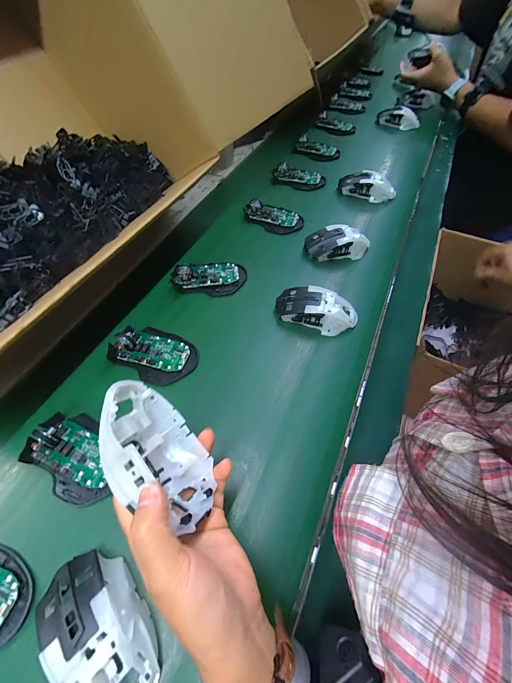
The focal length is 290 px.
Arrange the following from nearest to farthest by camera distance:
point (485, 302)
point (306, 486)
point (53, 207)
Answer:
1. point (306, 486)
2. point (53, 207)
3. point (485, 302)

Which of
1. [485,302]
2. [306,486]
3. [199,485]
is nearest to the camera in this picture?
[199,485]

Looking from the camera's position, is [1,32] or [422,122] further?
[422,122]

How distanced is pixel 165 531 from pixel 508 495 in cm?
18.2

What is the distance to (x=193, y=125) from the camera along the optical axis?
52.4cm

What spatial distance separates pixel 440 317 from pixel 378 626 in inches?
29.32

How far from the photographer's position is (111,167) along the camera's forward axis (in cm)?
45.7

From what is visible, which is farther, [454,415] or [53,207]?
[53,207]

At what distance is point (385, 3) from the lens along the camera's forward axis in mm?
1158

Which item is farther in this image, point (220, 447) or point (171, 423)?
point (220, 447)

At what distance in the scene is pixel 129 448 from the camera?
7.61 inches

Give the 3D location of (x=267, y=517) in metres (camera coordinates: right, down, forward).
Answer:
(0.012, 0.174, 0.287)

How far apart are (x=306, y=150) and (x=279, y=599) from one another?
2.775 feet

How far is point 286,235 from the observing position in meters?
0.538

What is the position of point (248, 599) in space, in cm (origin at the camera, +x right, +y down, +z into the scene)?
(-0.5, 16.3, 18.5)

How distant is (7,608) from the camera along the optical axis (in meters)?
0.244

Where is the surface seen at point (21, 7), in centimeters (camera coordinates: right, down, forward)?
(-37.0, -52.6, 45.9)

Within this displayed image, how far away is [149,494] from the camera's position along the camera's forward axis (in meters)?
0.173

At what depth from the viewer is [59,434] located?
31.9 centimetres

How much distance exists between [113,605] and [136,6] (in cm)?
65.9

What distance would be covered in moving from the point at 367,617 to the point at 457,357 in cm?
69.1

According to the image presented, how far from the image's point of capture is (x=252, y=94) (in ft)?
2.114

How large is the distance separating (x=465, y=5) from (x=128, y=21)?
123.8 cm
